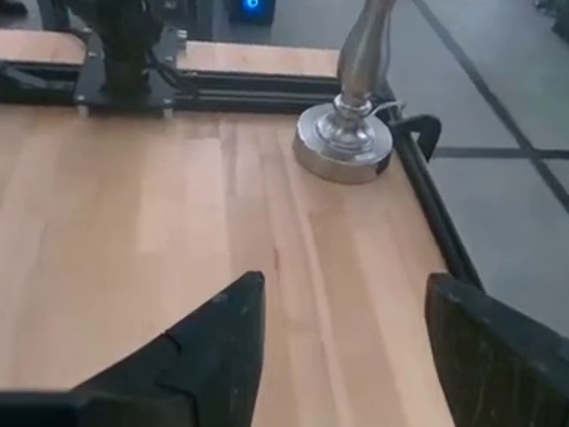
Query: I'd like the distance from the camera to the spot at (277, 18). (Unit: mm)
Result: approximately 2755 millimetres
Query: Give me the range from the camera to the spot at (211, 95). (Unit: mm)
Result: approximately 682 millimetres
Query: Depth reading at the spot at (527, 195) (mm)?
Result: approximately 1972 millimetres
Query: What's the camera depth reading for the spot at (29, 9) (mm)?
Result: approximately 2405 millimetres
